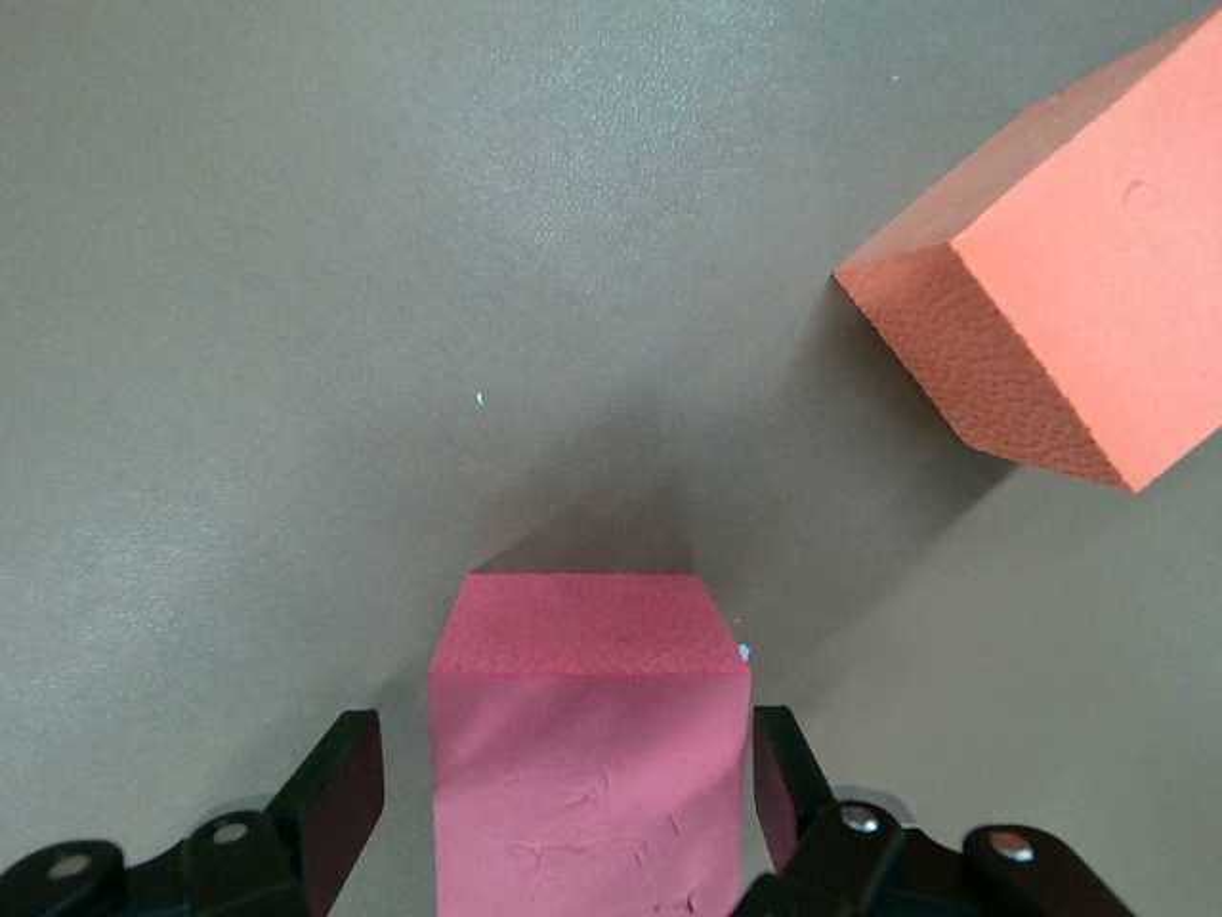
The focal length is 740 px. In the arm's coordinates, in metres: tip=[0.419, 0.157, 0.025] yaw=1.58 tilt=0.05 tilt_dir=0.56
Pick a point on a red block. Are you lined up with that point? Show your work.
Red block: pixel (583, 765)
Spot straight below the gripper: (566, 730)
Offset right in the image ≈ 0.004 m
Offset up in the image ≈ 0.010 m, after correcting for the viewing angle (in raw pixels, the point is below the landing spot)
Image right, in the arm's axes = (cos(yaw), sin(yaw)) = (cos(1.58), sin(1.58)) = (-0.009, 1.000)
Image up, in the arm's axes = (-sin(yaw), cos(yaw)) = (-1.000, -0.009)
Move = offset right * image right + offset up * image up = 0.004 * (-0.009, 1.000) + 0.010 * (-1.000, -0.009) = (-0.010, 0.004) m
Goal = tip + move = (0.419, 0.157) + (-0.010, 0.004) = (0.409, 0.161) m
Distance to move = sqrt((-0.010)^2 + 0.004^2) = 0.011 m
Lined up (within 0.02 m)? 0.011 < 0.02, so yes
